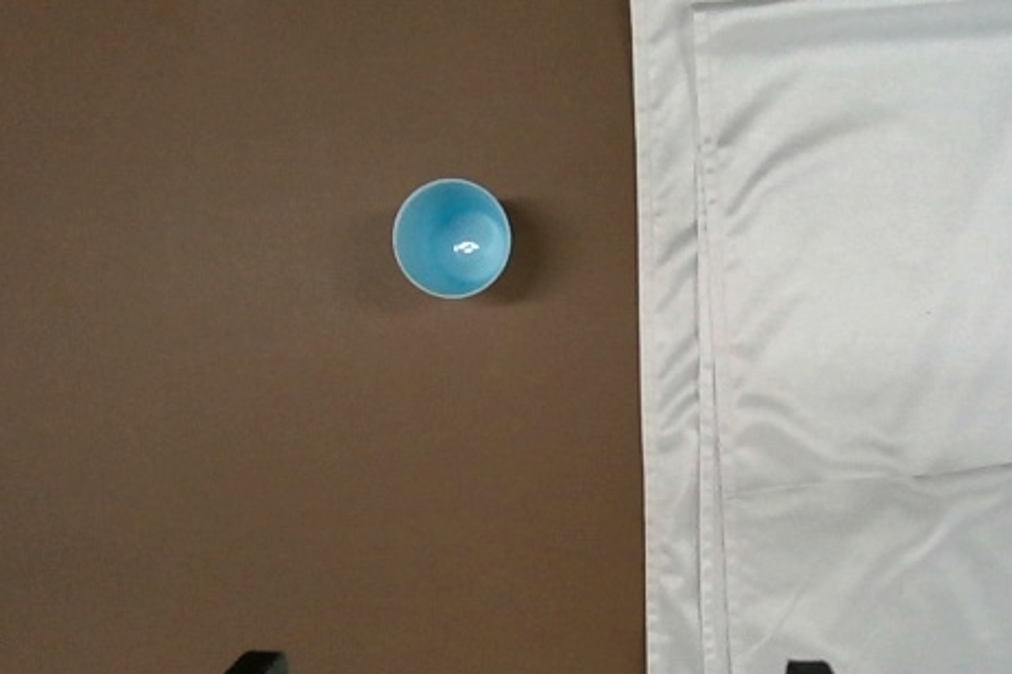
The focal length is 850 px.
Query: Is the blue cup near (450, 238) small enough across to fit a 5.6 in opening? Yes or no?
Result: yes
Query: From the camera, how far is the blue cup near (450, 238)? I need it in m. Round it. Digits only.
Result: 0.61
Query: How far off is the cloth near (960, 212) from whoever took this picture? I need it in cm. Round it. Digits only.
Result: 62
